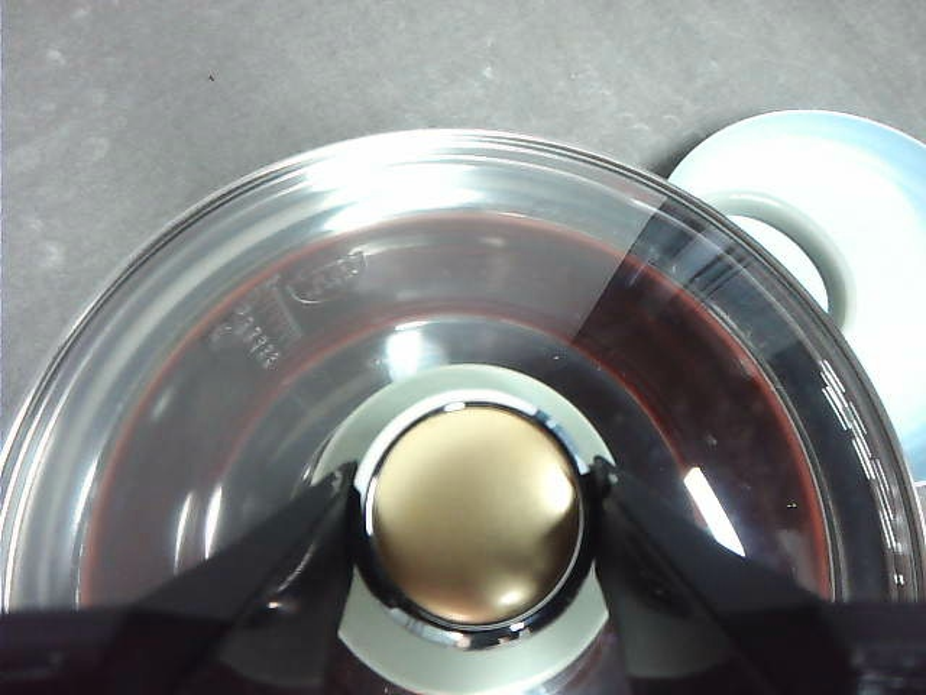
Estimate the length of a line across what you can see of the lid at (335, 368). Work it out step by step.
Real size ≈ 22.2 cm
Opposite edges: (46, 372), (855, 363)
Size in the image = √((855 - 46)² + (372 - 363)²) = 809 px
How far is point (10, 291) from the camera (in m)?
0.329
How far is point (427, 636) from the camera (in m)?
0.113
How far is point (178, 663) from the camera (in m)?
0.068
